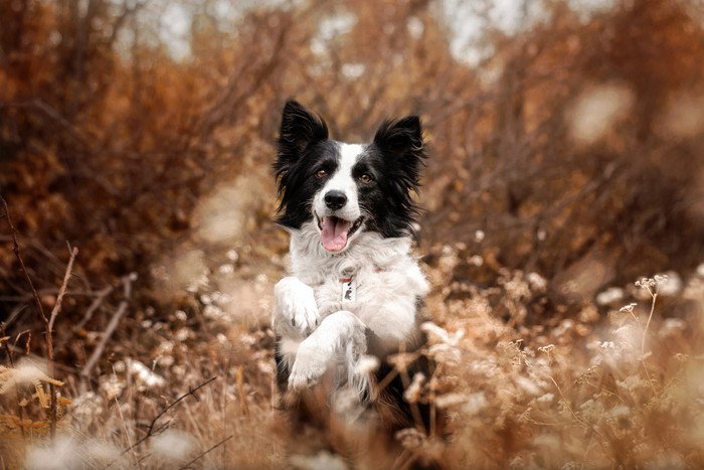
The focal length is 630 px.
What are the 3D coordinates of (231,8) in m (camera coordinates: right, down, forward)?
(-1.44, -2.71, 7.55)

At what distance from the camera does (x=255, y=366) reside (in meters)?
4.70

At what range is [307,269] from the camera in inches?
132

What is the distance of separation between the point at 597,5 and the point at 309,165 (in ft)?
25.7

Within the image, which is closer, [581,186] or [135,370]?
[135,370]

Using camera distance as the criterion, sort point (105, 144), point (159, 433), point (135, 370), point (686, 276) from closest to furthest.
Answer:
point (159, 433) < point (135, 370) < point (105, 144) < point (686, 276)

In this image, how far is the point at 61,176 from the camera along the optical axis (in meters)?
6.68

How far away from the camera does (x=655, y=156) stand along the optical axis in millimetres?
9180

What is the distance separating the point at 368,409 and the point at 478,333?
1738 mm

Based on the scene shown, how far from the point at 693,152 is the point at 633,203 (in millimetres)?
1240

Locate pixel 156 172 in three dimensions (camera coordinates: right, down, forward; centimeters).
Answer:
(-216, -69, 698)

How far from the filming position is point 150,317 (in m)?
6.25

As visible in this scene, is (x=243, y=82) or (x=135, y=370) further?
(x=243, y=82)

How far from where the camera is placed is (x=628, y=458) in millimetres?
2496

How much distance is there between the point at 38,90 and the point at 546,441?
6.45 m

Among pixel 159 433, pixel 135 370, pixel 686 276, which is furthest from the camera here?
pixel 686 276

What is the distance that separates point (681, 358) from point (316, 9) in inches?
239

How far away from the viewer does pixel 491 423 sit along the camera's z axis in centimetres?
283

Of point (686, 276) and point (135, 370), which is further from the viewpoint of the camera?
point (686, 276)

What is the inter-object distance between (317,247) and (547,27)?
287 inches

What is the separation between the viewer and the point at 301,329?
9.41ft

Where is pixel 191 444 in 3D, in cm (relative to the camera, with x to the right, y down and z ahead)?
(-82, 107, 322)

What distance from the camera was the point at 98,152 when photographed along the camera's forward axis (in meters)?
6.66
